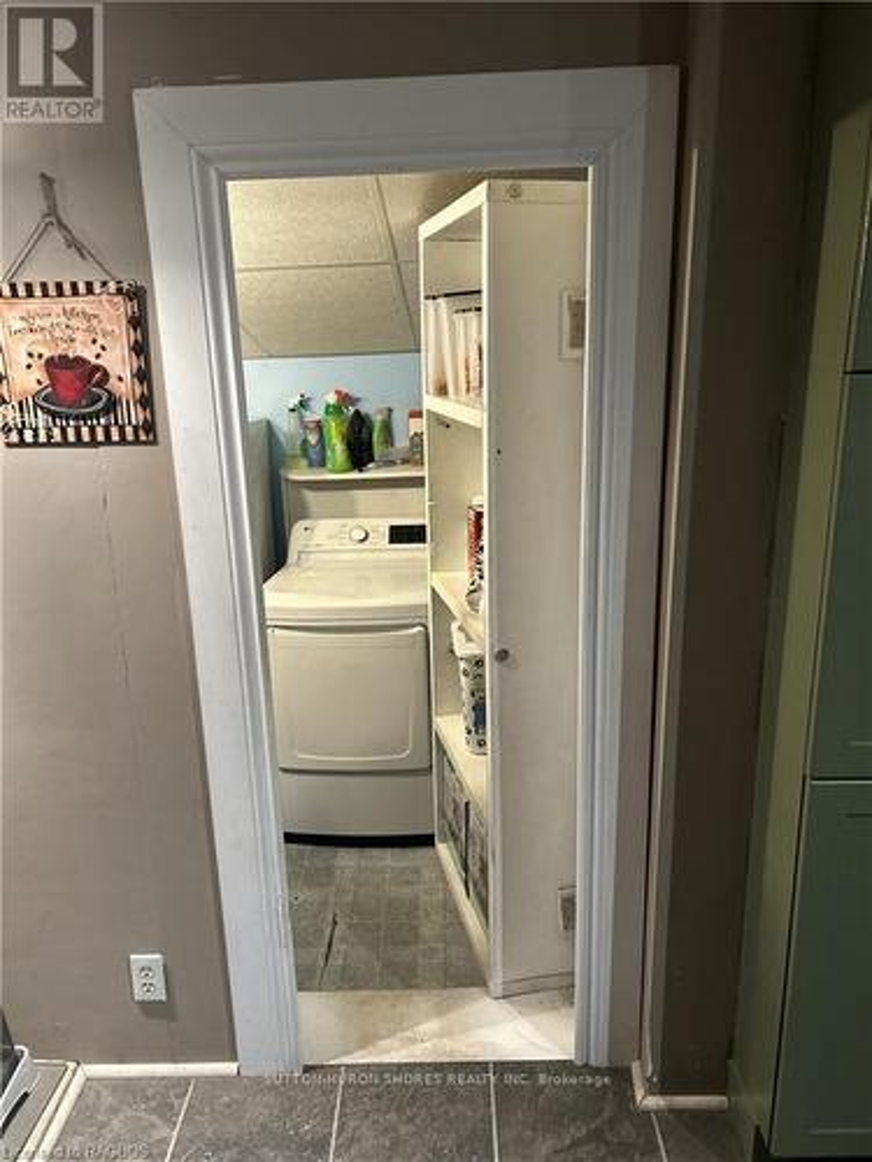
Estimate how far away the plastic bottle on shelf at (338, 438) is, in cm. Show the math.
Edge pixels: (333, 403), (338, 473)
True size ≈ 26.0 cm
Size in the image = √((338 - 333)² + (473 - 403)²) = 70 px
Focal length ≈ 760 px
Distance = focal length × true size / size in the image = 760 × 26.0 / 70 = 282.3 cm
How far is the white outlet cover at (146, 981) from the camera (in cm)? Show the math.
Edge pixels: (148, 953), (148, 1004)
True size ≈ 10.7 cm
Size in the image = 1004 - 953 = 51 px
Distance = focal length × true size / size in the image = 760 × 10.7 / 51 = 159.5 cm
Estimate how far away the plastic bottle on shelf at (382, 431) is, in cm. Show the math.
Edge pixels: (383, 407), (383, 458)
True size ≈ 19.8 cm
Size in the image = 458 - 407 = 51 px
Distance = focal length × true size / size in the image = 760 × 19.8 / 51 = 295.1 cm
